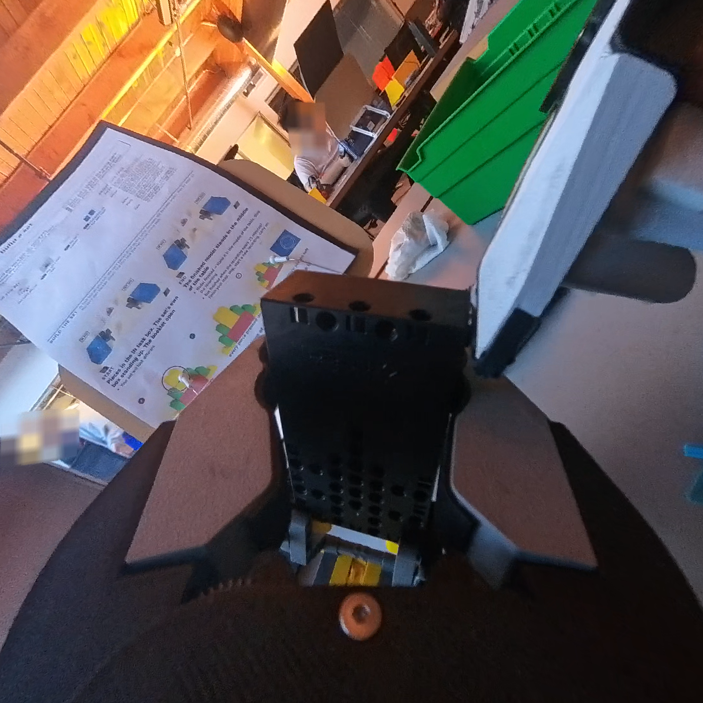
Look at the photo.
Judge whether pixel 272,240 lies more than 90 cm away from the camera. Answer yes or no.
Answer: No
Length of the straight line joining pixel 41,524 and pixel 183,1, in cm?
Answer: 650 cm
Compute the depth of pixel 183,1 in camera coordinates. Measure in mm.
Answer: 4719 mm
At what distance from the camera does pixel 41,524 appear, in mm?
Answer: 407 mm
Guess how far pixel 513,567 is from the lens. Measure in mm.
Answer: 59 mm
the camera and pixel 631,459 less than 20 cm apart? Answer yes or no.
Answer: Yes
